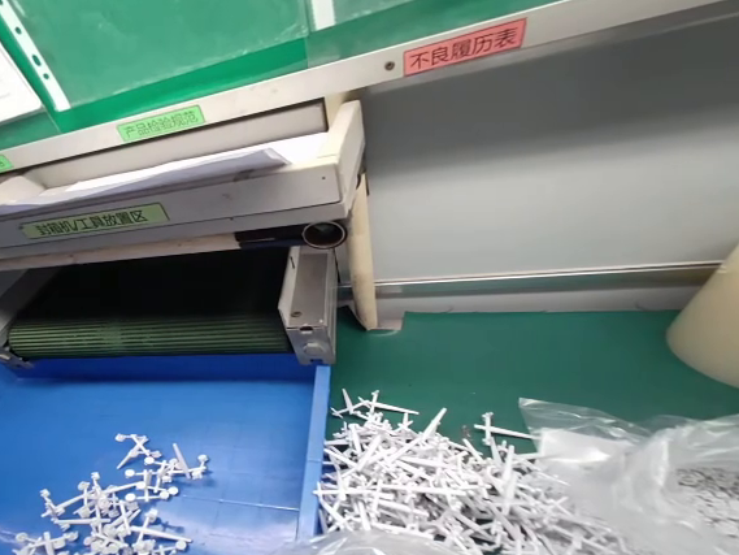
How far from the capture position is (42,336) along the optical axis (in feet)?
1.408

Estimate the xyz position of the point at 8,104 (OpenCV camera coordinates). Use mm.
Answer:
(-338, -228, 360)

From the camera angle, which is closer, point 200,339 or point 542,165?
point 200,339

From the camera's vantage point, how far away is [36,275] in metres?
0.495

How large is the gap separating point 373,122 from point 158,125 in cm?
21.7

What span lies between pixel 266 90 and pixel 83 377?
549 millimetres

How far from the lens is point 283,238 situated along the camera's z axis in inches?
12.37

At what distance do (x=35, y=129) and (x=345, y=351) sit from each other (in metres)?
0.494

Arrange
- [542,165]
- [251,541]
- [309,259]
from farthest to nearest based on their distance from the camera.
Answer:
[542,165] > [309,259] > [251,541]

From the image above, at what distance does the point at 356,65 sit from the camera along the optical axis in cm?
36.0

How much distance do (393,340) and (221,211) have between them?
38.2 centimetres

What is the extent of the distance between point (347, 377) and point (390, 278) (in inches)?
6.79

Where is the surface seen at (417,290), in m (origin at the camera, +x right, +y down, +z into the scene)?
(0.068, 0.029, 0.669)

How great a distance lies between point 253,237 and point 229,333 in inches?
7.01

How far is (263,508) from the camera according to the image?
357 millimetres

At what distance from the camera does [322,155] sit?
27.4cm

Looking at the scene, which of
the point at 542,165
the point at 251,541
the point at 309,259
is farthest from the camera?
the point at 542,165

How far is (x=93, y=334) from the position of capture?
16.77 inches

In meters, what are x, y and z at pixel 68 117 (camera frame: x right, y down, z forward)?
(-0.282, -0.210, 0.375)

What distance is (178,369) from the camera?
52.2cm

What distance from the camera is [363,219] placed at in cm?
49.8
